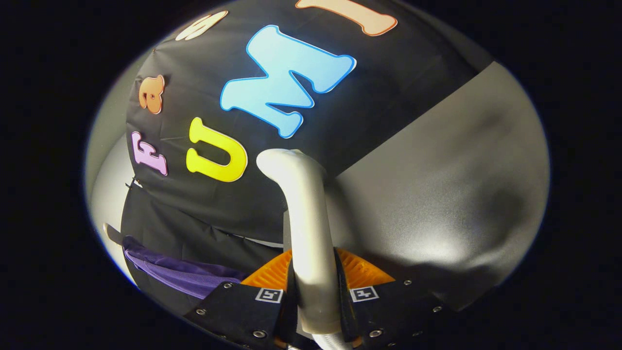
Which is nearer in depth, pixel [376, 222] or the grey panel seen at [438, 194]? the grey panel seen at [438, 194]
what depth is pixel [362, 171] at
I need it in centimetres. 20.0 cm
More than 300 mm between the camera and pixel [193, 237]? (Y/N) Y
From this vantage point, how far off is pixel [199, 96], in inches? 13.6 in
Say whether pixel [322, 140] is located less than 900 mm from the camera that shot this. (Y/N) Y
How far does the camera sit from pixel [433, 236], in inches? 3.8 in
